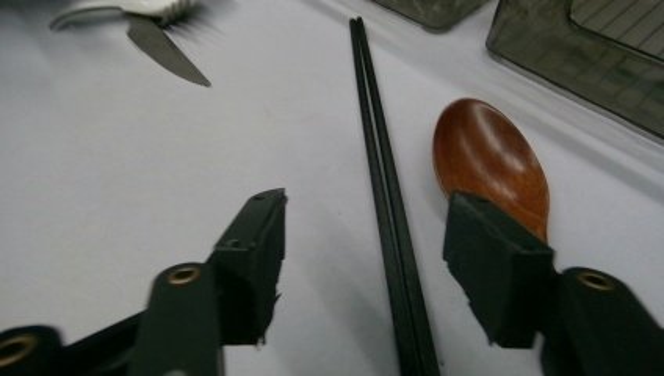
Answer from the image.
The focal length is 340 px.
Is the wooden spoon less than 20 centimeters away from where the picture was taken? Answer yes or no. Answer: Yes.
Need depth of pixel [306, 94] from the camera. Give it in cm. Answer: 19 centimeters.
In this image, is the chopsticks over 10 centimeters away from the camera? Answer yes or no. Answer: Yes.
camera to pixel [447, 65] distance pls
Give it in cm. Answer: 19 centimeters.
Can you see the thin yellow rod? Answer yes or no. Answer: No.
